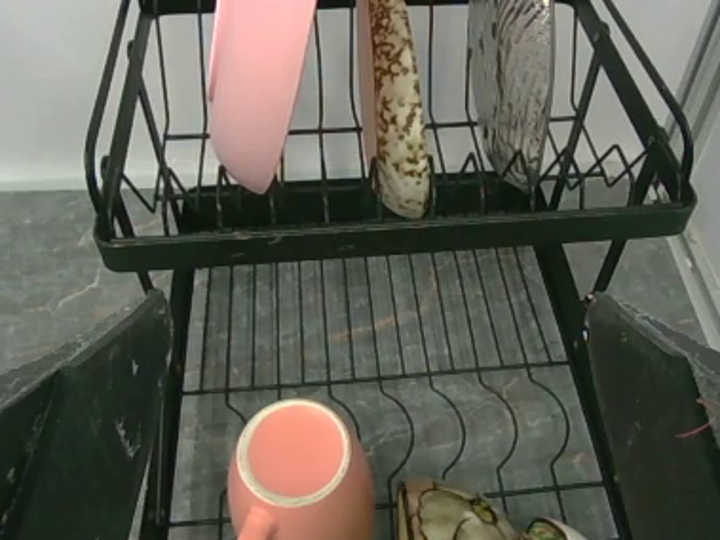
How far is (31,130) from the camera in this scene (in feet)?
2.184

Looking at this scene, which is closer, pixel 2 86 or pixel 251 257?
pixel 251 257

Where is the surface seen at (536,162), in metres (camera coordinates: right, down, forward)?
(0.083, -0.050, 0.342)

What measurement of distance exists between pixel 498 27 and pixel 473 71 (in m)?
0.081

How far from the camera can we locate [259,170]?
29.6 centimetres

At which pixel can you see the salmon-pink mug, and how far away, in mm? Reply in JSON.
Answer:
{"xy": [295, 495], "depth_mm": 371}

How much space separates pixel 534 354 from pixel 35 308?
390mm

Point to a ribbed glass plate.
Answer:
(513, 29)

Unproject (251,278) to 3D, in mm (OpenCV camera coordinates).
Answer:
(-88, 6, 612)

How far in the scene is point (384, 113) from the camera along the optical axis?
0.319 metres

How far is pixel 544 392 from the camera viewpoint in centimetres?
52.8

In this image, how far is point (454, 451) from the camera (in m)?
0.505

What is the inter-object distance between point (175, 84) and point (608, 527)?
476mm

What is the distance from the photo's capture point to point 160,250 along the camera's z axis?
314 millimetres

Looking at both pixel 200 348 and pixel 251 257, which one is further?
pixel 200 348

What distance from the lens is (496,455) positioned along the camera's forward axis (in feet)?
1.644

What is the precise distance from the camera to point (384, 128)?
321 millimetres

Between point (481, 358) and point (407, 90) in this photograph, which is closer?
point (407, 90)

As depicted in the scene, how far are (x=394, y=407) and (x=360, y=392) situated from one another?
2.7cm
